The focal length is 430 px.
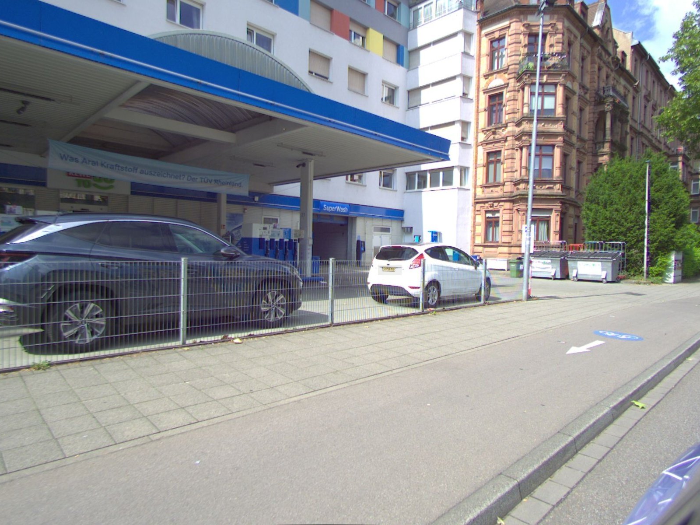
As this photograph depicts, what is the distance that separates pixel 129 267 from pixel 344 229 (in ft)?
79.8

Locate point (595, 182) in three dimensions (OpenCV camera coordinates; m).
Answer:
(14.26, -4.51, 26.00)

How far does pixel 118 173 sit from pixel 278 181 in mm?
10909

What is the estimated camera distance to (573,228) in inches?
1158

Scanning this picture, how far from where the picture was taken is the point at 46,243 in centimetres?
478

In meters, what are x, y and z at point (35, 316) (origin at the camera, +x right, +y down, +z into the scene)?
(-3.18, 0.52, 4.23)

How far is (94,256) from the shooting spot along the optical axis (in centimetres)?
502

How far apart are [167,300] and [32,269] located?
1.51m

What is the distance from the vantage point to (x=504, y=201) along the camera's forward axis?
27.5m

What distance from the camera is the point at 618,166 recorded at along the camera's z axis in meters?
23.8

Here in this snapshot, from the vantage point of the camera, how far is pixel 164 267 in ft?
18.3

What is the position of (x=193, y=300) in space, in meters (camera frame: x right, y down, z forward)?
(-2.09, 0.49, 5.70)

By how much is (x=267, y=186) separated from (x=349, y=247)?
26.3 feet

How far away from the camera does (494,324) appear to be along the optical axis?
26.3 feet

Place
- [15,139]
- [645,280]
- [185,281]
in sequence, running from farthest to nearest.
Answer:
[645,280] → [15,139] → [185,281]

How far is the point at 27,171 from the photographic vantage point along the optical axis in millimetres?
15330

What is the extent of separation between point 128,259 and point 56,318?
3.66 feet

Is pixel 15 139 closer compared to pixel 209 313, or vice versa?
pixel 209 313

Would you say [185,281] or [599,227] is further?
[599,227]

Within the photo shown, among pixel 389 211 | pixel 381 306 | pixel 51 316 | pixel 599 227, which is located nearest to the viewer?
pixel 51 316

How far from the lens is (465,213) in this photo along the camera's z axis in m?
28.6

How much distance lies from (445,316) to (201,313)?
15.2ft

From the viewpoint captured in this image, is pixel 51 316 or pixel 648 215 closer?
pixel 51 316
